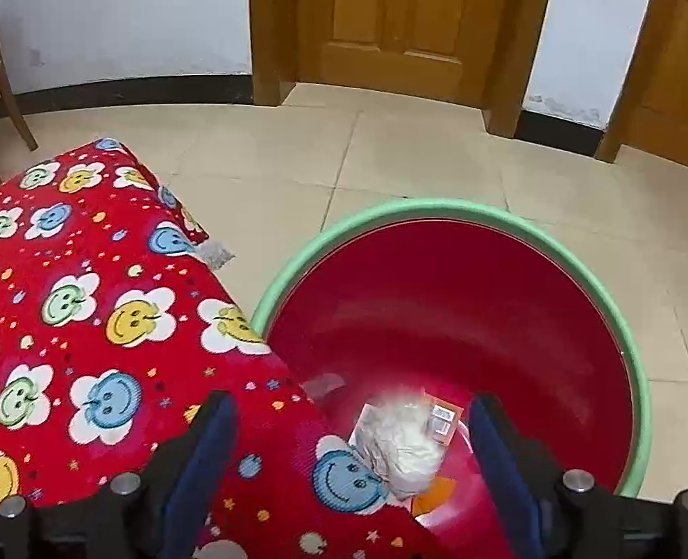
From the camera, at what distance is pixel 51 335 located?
0.18 m

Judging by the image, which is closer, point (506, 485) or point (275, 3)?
point (506, 485)

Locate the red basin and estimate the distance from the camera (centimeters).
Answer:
(638, 384), 20.6 centimeters

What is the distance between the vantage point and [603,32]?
105.8 centimetres

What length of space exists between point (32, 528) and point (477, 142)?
1.54 m

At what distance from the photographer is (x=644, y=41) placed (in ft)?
3.35

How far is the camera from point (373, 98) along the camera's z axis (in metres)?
1.58

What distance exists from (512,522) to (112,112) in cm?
194.9

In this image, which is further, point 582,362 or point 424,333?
point 424,333

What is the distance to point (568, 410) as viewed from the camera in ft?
0.91

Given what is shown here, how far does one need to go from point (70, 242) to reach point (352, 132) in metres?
1.29

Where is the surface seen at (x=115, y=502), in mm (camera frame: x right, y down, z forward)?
(-44, 42, 65)

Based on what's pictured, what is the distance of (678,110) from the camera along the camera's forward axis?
1.30 metres

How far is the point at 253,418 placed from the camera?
6.26 inches

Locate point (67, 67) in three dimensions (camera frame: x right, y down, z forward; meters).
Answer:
(-1.256, -0.958, 1.460)

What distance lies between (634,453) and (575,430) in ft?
0.28

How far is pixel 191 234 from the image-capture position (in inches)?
17.61

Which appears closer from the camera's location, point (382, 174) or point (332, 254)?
point (332, 254)
